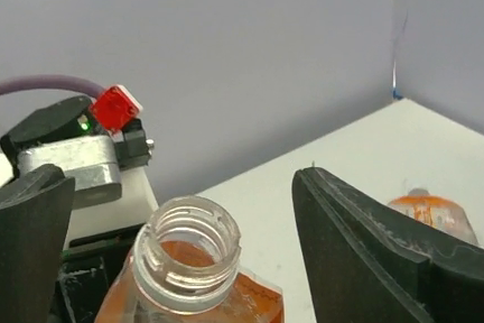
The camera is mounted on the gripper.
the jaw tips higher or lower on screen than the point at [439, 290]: Higher.
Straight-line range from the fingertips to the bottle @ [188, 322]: 4.2 cm.
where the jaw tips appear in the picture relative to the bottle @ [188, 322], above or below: Above.
